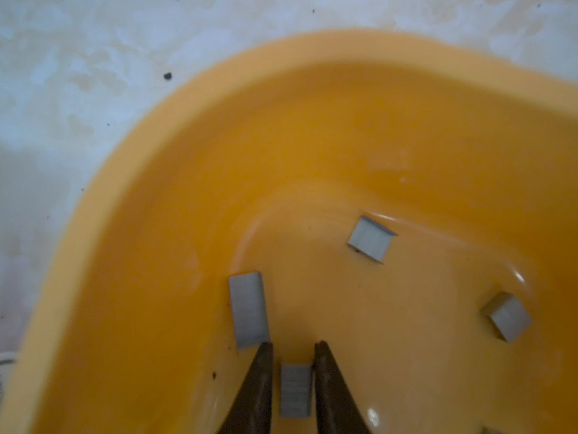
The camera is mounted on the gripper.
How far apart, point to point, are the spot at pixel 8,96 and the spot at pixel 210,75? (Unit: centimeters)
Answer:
Estimated: 8.5 cm.
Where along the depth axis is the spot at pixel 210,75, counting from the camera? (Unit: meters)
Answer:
Maybe 0.105 m.
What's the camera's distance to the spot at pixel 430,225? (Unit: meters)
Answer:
About 0.099 m from the camera.
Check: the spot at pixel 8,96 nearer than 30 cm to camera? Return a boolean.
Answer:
true
